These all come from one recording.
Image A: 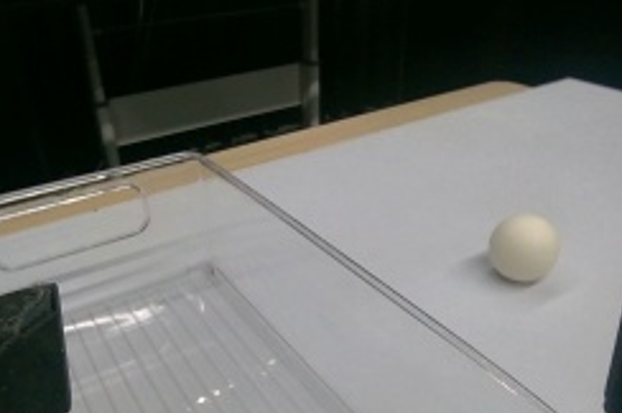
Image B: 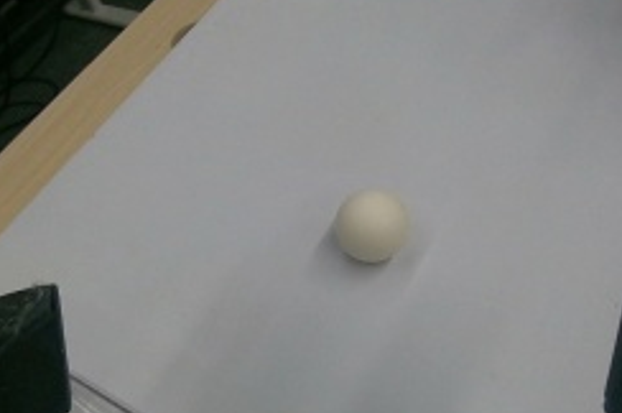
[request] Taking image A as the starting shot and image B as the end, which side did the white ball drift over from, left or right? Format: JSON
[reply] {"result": "right"}
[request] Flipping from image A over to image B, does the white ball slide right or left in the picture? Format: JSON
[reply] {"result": "left"}
